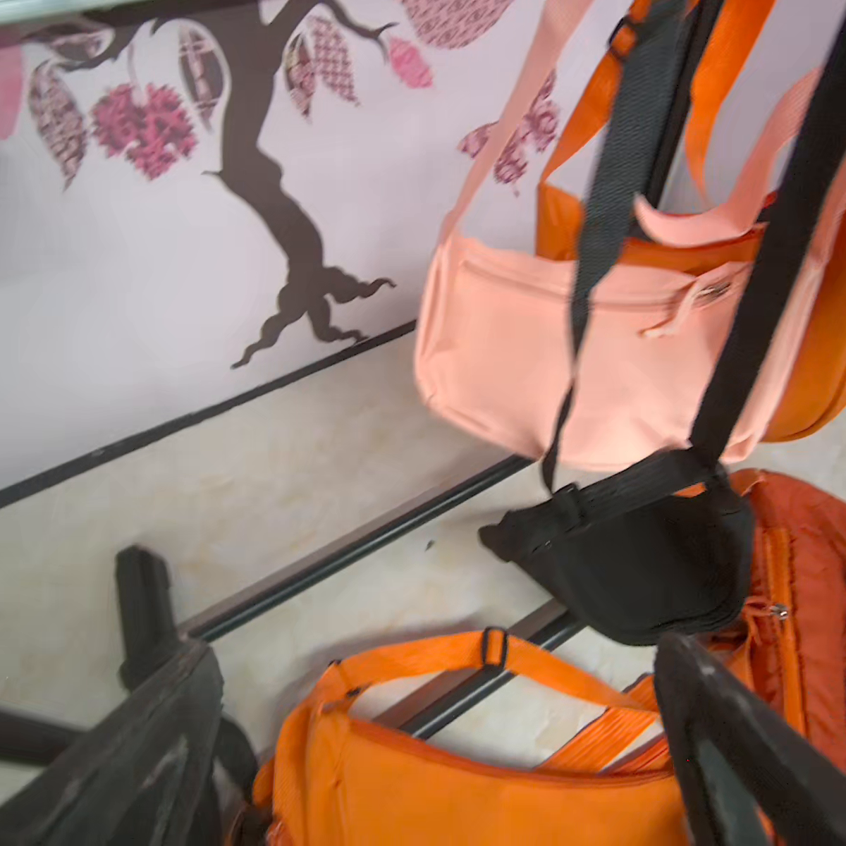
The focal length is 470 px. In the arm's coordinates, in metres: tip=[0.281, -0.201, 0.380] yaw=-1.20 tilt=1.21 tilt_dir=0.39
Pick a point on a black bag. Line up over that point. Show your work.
Black bag: pixel (639, 556)
Where the gripper would land: (452, 814)
Gap right in the image ~ 0.184 m
Gap up in the image ~ 0.177 m
Image right, in the arm's axes = (cos(yaw), sin(yaw)) = (cos(-1.20), sin(-1.20)) = (0.362, -0.932)
Image up, in the arm's axes = (-sin(yaw), cos(yaw)) = (0.932, 0.362)
Move = gap right * image right + gap up * image up = 0.184 * (0.362, -0.932) + 0.177 * (0.932, 0.362) = (0.232, -0.107) m
New position = tip + move = (0.281, -0.201) + (0.232, -0.107) = (0.513, -0.308) m
Length of the move = sqrt(0.232**2 + (-0.107)**2) = 0.255 m
Lined up already (within 0.02 m)? 0.255 >= 0.02, so no
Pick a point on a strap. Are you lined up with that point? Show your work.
Strap: pixel (555, 33)
Where the gripper would land: (452, 814)
Gap right in the image ~ 0.058 m
Gap up in the image ~ 0.230 m
Image right, in the arm's axes = (cos(yaw), sin(yaw)) = (cos(-1.20), sin(-1.20)) = (0.362, -0.932)
Image up, in the arm's axes = (-sin(yaw), cos(yaw)) = (0.932, 0.362)
Move = gap right * image right + gap up * image up = 0.058 * (0.362, -0.932) + 0.230 * (0.932, 0.362) = (0.235, 0.029) m
New position = tip + move = (0.281, -0.201) + (0.235, 0.029) = (0.516, -0.172) m
Length of the move = sqrt(0.235**2 + 0.029**2) = 0.237 m
Lined up (within 0.02 m)? 0.237 >= 0.02, so no
